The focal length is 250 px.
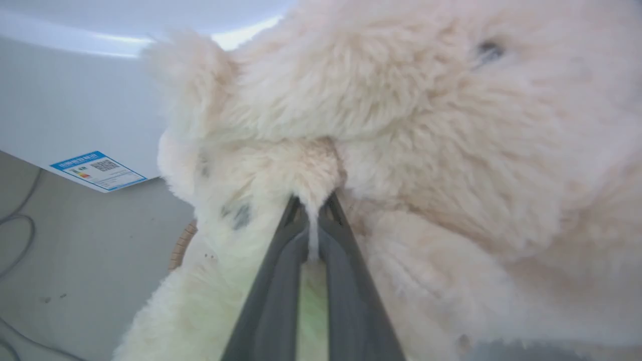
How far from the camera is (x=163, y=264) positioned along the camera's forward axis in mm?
396

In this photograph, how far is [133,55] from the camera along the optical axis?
0.232 meters

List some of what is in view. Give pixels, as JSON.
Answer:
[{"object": "plush toy", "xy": [426, 150]}, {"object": "blue sticker", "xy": [97, 171]}]

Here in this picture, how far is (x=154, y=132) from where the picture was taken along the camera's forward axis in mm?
336
